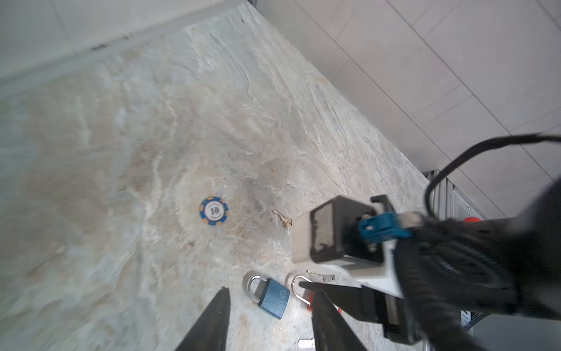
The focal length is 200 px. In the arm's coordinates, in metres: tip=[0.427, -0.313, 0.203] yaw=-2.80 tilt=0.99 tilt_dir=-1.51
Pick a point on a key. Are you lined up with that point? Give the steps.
Key: pixel (287, 221)
Going straight down, the gripper lands at: (211, 296)
Offset right in the picture: about 0.111 m
Offset up in the picture: about 0.102 m
Picture right, in the arm's axes = (cos(yaw), sin(yaw)) = (cos(-2.80), sin(-2.80)) = (-0.942, -0.335)
Picture up, in the arm's axes = (-sin(yaw), cos(yaw)) = (0.335, -0.942)
Move = offset right * picture right + offset up * picture up = 0.111 * (-0.942, -0.335) + 0.102 * (0.335, -0.942) = (-0.070, -0.133) m
New position = tip + move = (0.427, -0.313) + (-0.070, -0.133) = (0.357, -0.446) m
Distance to move = sqrt((-0.070)^2 + (-0.133)^2) = 0.150 m
Lined up (within 0.02 m)? 0.150 >= 0.02, so no
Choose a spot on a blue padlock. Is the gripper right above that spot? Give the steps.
Blue padlock: pixel (271, 301)
Going straight down, the gripper lands at: (211, 296)
Offset right in the picture: about 0.080 m
Offset up in the picture: about -0.008 m
Picture right, in the arm's axes = (cos(yaw), sin(yaw)) = (cos(-2.80), sin(-2.80)) = (-0.942, -0.335)
Picture up, in the arm's axes = (-sin(yaw), cos(yaw)) = (0.335, -0.942)
Move = offset right * picture right + offset up * picture up = 0.080 * (-0.942, -0.335) + (-0.008) * (0.335, -0.942) = (-0.078, -0.019) m
New position = tip + move = (0.427, -0.313) + (-0.078, -0.019) = (0.349, -0.332) m
Distance to move = sqrt((-0.078)^2 + (-0.019)^2) = 0.080 m
Lined up (within 0.02 m)? 0.080 >= 0.02, so no
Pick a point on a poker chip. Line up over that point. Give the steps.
Poker chip: pixel (213, 208)
Going straight down, the gripper lands at: (211, 296)
Offset right in the picture: about -0.011 m
Offset up in the picture: about 0.106 m
Picture right, in the arm's axes = (cos(yaw), sin(yaw)) = (cos(-2.80), sin(-2.80)) = (-0.942, -0.335)
Picture up, in the arm's axes = (-sin(yaw), cos(yaw)) = (0.335, -0.942)
Move = offset right * picture right + offset up * picture up = -0.011 * (-0.942, -0.335) + 0.106 * (0.335, -0.942) = (0.046, -0.096) m
New position = tip + move = (0.427, -0.313) + (0.046, -0.096) = (0.473, -0.409) m
Distance to move = sqrt(0.046^2 + (-0.096)^2) = 0.106 m
Lined up before the move (within 0.02 m)? 0.106 >= 0.02, so no
